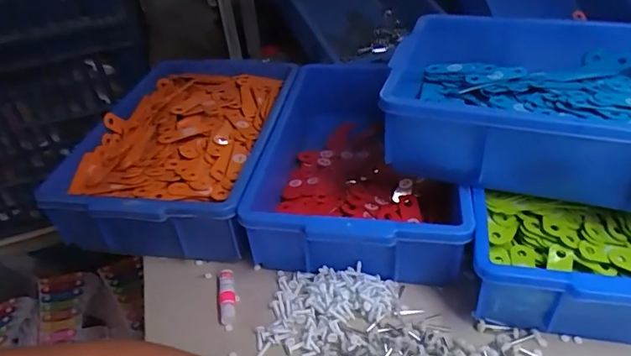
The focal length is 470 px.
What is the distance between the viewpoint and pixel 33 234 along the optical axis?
3.516ft

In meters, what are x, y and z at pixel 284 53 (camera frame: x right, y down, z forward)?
(-0.066, -0.269, 1.014)

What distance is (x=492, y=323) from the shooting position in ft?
1.57

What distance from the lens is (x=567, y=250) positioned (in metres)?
0.48

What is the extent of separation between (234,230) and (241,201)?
0.119 feet

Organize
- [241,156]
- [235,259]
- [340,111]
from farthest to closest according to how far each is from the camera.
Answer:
1. [340,111]
2. [241,156]
3. [235,259]

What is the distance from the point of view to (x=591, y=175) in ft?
1.47

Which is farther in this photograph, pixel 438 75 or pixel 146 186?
pixel 438 75

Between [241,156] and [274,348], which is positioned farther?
[241,156]

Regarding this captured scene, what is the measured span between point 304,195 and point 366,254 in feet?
0.49

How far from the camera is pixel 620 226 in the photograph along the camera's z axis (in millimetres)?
495

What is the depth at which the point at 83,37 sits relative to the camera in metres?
0.90

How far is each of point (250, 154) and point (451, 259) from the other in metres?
0.27

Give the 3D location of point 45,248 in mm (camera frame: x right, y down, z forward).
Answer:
(-603, 159, 1051)

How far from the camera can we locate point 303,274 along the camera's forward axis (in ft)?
1.79

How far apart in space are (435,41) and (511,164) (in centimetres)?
24.2

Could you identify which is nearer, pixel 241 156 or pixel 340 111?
pixel 241 156

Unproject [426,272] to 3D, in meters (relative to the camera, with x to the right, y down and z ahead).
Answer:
(0.121, 0.103, 0.513)

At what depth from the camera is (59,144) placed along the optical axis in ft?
3.27

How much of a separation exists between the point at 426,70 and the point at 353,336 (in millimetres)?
382

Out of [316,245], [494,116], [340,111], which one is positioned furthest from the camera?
[340,111]

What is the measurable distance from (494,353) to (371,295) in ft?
0.43

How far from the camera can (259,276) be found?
55.7 cm
